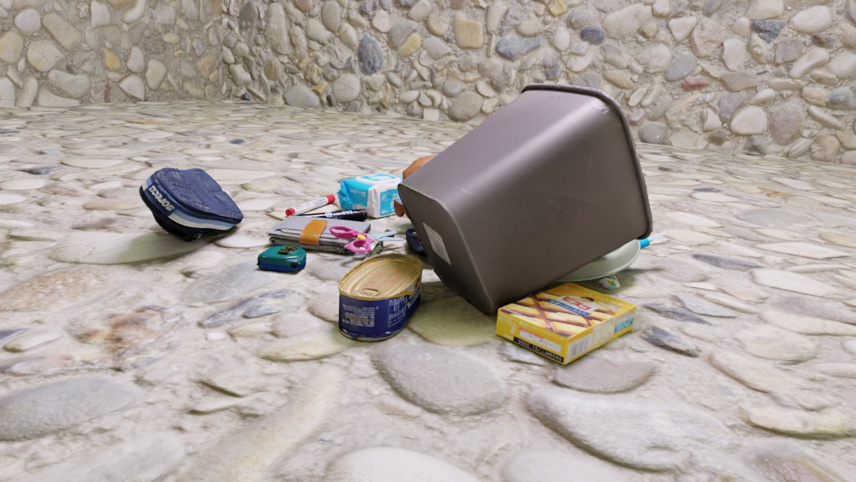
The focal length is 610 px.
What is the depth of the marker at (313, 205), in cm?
109.8
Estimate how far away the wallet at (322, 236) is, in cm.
90.7
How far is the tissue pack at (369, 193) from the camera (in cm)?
112.1
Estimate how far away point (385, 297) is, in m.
0.640
